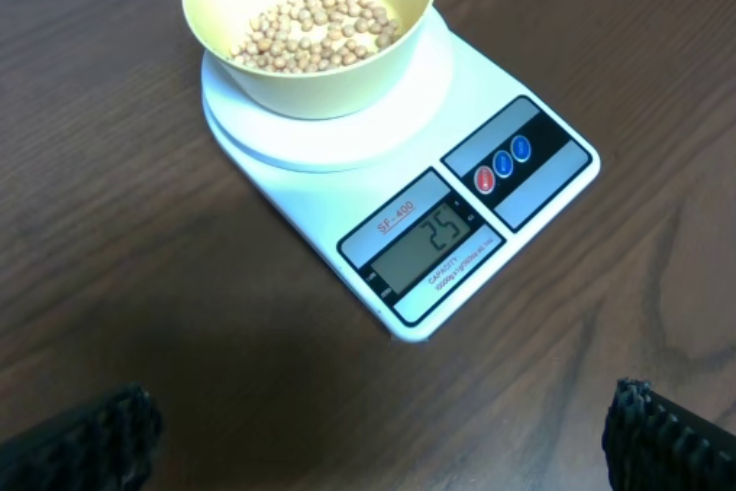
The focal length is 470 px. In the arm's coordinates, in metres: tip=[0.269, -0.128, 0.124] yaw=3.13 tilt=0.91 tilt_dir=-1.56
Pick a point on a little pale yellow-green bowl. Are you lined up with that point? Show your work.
Little pale yellow-green bowl: pixel (310, 86)
Going straight down, the gripper lands at: (390, 449)
Offset right in the image ≈ -0.035 m
Offset up in the image ≈ 0.146 m
Image right, in the arm's axes = (cos(yaw), sin(yaw)) = (cos(3.13), sin(3.13)) = (-1.000, 0.012)
Image up, in the arm's axes = (-sin(yaw), cos(yaw)) = (-0.012, -1.000)
Move = offset right × image right + offset up × image up = -0.035 × (-1.000, 0.012) + 0.146 × (-0.012, -1.000) = (0.033, -0.146) m
New position = tip + move = (0.269, -0.128) + (0.033, -0.146) = (0.302, -0.274) m
Distance to move = √(0.033² + (-0.146)²) = 0.150 m
Lined up (within 0.02 m)? 0.150 ≥ 0.02, so no
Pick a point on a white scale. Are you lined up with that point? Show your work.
White scale: pixel (397, 204)
Going straight down, the gripper lands at: (390, 449)
Offset right in the image ≈ 0.004 m
Offset up in the image ≈ 0.114 m
Image right, in the arm's axes = (cos(yaw), sin(yaw)) = (cos(3.13), sin(3.13)) = (-1.000, 0.012)
Image up, in the arm's axes = (-sin(yaw), cos(yaw)) = (-0.012, -1.000)
Move = offset right × image right + offset up × image up = 0.004 × (-1.000, 0.012) + 0.114 × (-0.012, -1.000) = (-0.005, -0.114) m
New position = tip + move = (0.269, -0.128) + (-0.005, -0.114) = (0.264, -0.242) m
Distance to move = √((-0.005)² + (-0.114)²) = 0.114 m
Lined up (within 0.02 m)? 0.114 ≥ 0.02, so no
